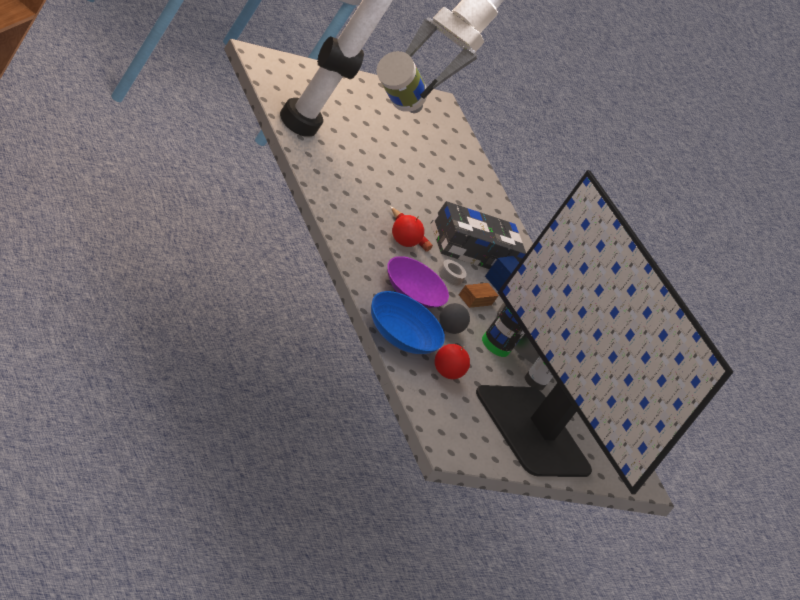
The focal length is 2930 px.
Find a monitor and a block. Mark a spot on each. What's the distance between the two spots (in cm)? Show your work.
Monitor: at (602, 347), depth ≈ 518.6 cm
Block: at (478, 295), depth ≈ 551.9 cm
Difference in the image plane ≈ 23.0 cm
Depth difference = 551.9 − 518.6 = 33.3 cm
Total distance = √(difference in the image plane² + depth difference²) = √(23.0² + 33.3²) = 40.5 cm
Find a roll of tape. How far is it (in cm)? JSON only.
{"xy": [452, 272], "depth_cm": 554.6}
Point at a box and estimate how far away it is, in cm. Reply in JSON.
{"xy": [475, 236], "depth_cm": 560.7}
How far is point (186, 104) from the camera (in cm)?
677.3
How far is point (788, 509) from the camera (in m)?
6.849
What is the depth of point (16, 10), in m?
6.090
